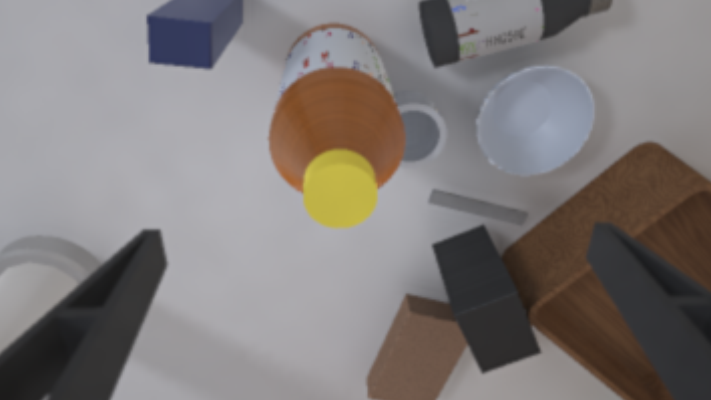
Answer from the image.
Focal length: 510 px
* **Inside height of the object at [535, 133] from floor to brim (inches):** 1.1
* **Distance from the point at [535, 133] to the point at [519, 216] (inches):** 2.9
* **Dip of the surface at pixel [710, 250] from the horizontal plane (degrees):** 0
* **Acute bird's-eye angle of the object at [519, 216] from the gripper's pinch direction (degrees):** 17
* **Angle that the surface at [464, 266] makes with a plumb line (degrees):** 0
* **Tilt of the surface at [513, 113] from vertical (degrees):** 90
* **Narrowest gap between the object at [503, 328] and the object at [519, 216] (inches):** 0.3
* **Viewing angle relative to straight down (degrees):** 31
